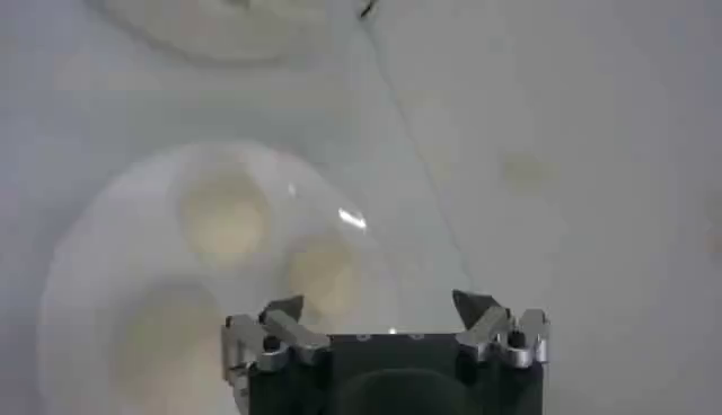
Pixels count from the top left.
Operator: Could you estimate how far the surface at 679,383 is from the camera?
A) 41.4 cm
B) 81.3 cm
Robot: A
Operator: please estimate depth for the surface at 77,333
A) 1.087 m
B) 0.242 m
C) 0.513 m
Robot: B
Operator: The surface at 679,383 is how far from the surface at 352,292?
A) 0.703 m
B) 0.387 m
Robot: B
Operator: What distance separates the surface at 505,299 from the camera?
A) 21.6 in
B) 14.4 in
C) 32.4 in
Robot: A
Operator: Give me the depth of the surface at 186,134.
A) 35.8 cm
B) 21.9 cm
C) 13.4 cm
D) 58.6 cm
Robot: A
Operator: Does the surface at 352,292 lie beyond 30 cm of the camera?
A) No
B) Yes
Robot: B
